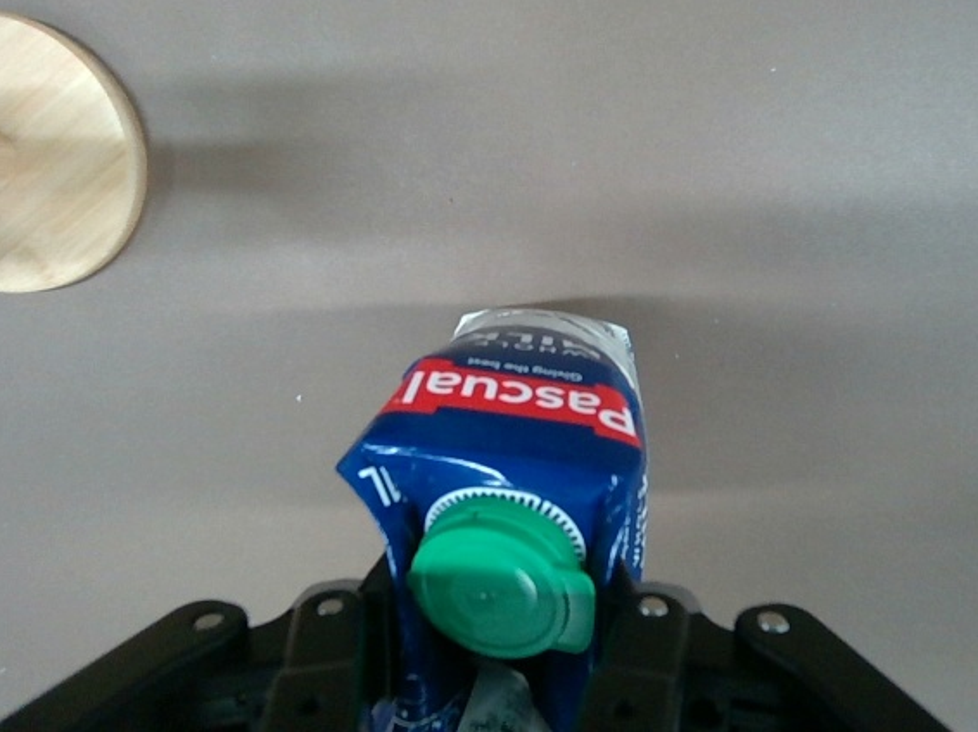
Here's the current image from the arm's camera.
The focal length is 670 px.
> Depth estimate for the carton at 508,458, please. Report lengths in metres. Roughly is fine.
Around 0.12 metres.
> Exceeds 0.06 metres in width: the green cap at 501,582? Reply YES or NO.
NO.
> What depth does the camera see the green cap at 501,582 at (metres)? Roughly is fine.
Around 0.12 metres.
